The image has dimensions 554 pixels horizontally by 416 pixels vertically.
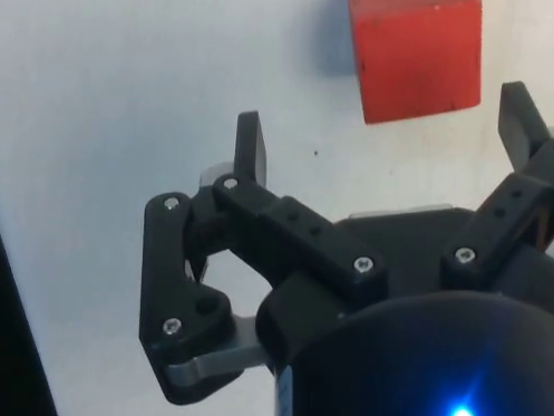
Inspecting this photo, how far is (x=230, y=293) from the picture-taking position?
0.426m

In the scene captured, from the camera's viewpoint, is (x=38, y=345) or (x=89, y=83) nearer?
(x=89, y=83)

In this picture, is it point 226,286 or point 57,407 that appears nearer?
point 226,286

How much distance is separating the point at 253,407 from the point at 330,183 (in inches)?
8.11

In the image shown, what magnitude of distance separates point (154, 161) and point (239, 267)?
87 mm

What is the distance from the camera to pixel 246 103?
0.344 metres

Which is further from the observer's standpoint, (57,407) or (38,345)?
(57,407)

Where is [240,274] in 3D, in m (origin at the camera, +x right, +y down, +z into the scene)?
(-0.023, 0.041, 0.416)

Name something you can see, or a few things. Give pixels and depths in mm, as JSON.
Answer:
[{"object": "red cube", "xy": [414, 38], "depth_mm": 267}]

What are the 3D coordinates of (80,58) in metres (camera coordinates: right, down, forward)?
(-0.095, -0.072, 0.332)

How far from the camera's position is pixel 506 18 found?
12.37 inches

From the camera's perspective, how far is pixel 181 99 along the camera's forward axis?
0.344 meters

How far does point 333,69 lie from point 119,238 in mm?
163

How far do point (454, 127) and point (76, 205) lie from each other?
0.695 feet

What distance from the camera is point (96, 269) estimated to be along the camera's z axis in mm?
416

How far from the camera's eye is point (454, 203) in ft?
1.247

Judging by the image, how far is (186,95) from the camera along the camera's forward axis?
34.2 centimetres

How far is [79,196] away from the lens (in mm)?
383
